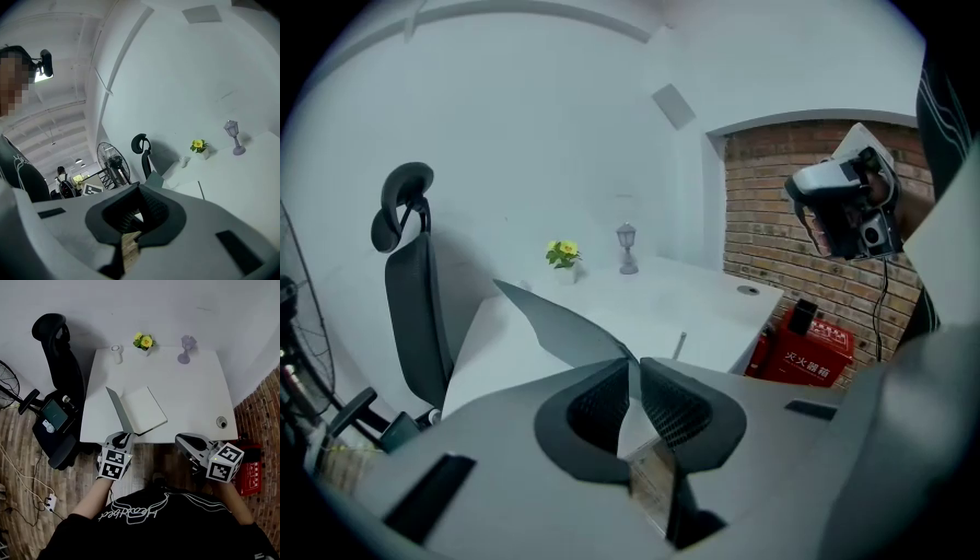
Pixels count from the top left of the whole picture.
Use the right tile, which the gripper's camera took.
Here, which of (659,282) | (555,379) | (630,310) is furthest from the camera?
(659,282)

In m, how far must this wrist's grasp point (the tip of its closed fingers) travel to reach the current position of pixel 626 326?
0.201

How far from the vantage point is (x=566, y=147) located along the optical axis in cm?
48.2

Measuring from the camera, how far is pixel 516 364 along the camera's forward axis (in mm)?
224

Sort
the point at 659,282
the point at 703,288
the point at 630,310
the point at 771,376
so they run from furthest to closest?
the point at 771,376
the point at 659,282
the point at 703,288
the point at 630,310

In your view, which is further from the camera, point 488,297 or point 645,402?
point 488,297

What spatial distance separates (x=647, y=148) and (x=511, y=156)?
22.79 inches

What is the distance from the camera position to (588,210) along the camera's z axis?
0.599 meters

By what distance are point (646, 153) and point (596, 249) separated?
0.512m

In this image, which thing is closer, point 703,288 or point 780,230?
point 703,288

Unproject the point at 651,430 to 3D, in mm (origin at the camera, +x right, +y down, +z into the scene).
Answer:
(23, 162, 138)

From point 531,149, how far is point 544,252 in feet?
1.205

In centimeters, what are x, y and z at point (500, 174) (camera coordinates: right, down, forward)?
(-42.3, -33.7, 39.8)

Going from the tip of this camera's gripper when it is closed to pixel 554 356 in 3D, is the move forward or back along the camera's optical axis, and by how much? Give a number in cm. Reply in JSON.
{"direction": "forward", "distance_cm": 13.5}

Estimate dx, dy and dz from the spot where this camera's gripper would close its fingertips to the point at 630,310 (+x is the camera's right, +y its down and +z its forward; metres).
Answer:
(-0.010, 0.023, 0.267)

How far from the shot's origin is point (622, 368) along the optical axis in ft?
0.306

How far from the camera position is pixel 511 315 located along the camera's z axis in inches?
14.58

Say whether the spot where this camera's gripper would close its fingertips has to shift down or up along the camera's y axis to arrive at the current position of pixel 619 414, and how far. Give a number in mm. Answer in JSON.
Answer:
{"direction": "down", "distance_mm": 35}

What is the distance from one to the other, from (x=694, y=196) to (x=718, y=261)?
1.326 ft

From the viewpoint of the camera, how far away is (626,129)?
57.6 cm

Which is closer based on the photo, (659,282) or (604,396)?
(604,396)

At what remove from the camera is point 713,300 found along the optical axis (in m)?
0.386

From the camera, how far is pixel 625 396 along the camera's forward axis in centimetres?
9.5

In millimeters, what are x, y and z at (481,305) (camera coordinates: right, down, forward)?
(-486, 89, 421)

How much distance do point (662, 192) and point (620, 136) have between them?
1.092 feet

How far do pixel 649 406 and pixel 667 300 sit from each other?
0.328 meters

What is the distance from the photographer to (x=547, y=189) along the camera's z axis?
1.630 ft
